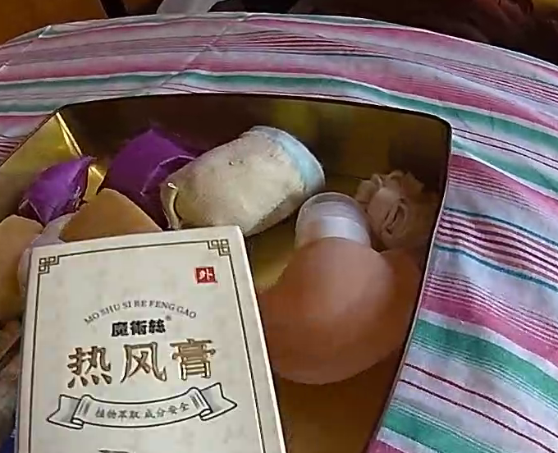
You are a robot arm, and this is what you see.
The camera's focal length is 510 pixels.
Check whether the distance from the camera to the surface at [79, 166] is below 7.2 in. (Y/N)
N

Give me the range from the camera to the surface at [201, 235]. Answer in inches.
4.6 in

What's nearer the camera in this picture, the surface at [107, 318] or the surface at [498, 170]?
The surface at [107, 318]

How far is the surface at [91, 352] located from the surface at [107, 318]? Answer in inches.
0.3 in

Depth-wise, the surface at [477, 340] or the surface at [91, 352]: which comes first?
The surface at [91, 352]

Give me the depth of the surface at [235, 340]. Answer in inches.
3.9 in

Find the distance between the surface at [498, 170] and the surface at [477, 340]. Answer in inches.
4.8 in

